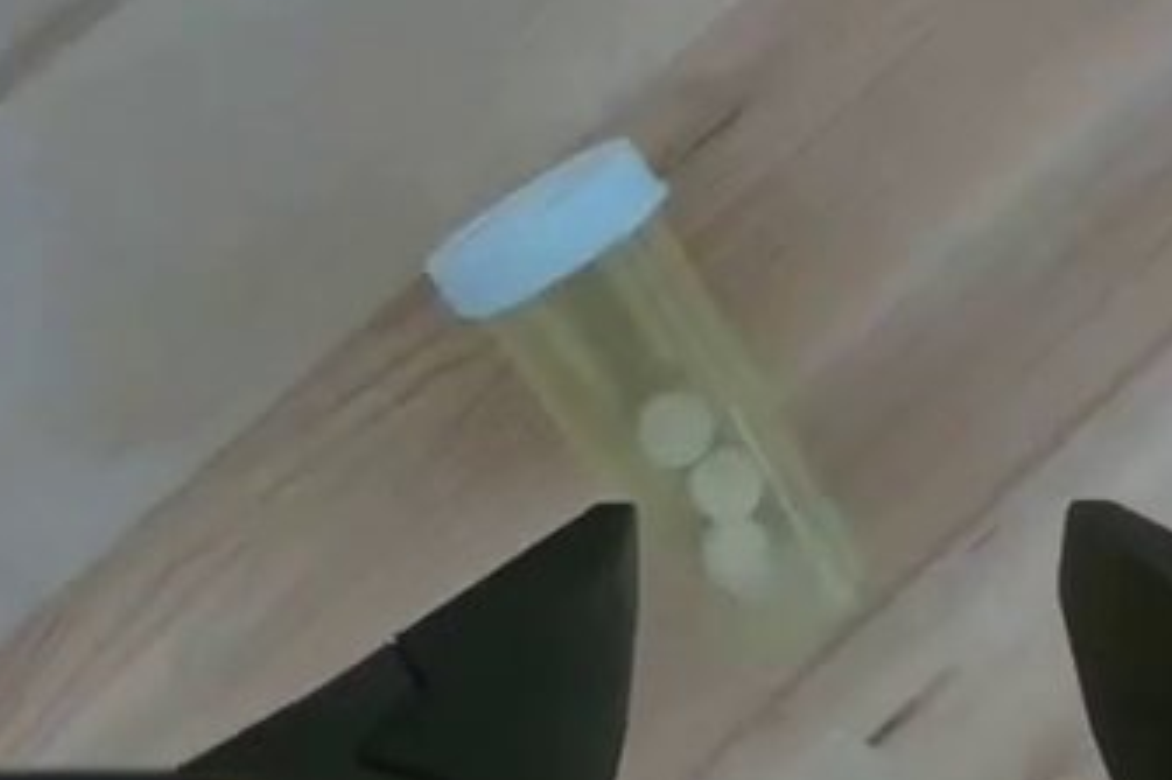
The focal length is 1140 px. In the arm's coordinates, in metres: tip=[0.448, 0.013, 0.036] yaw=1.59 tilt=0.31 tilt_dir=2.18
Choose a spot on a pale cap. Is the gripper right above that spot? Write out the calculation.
Pale cap: at (547, 229)
Going straight down, the gripper lands at: (742, 429)
Error right in the picture ≈ -0.026 m
Error up in the picture ≈ 0.029 m
Picture right, in the arm's axes = (cos(yaw), sin(yaw)) = (cos(1.59), sin(1.59)) = (-0.019, 1.000)
Picture up, in the arm's axes = (-sin(yaw), cos(yaw)) = (-1.000, -0.019)
Move = error right · picture right + error up · picture up = -0.026 · (-0.019, 1.000) + 0.029 · (-1.000, -0.019) = (-0.029, -0.027) m
Goal = tip + move = (0.448, 0.013) + (-0.029, -0.027) = (0.419, -0.014) m
Distance to move = √((-0.029)² + (-0.027)²) = 0.040 m
Lined up (within 0.02 m)? 0.040 ≥ 0.02, so no
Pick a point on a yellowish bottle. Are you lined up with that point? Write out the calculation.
Yellowish bottle: at (666, 428)
Going straight down, the gripper lands at: (742, 429)
Error right in the picture ≈ -0.010 m
Error up in the picture ≈ 0.001 m
Picture right, in the arm's axes = (cos(yaw), sin(yaw)) = (cos(1.59), sin(1.59)) = (-0.019, 1.000)
Picture up, in the arm's axes = (-sin(yaw), cos(yaw)) = (-1.000, -0.019)
Move = error right · picture right + error up · picture up = -0.010 · (-0.019, 1.000) + 0.001 · (-1.000, -0.019) = (-0.001, -0.010) m
Goal = tip + move = (0.448, 0.013) + (-0.001, -0.010) = (0.447, 0.003) m
Distance to move = √((-0.001)² + (-0.010)²) = 0.010 m
Lined up (within 0.02 m)? 0.010 < 0.02, so yes
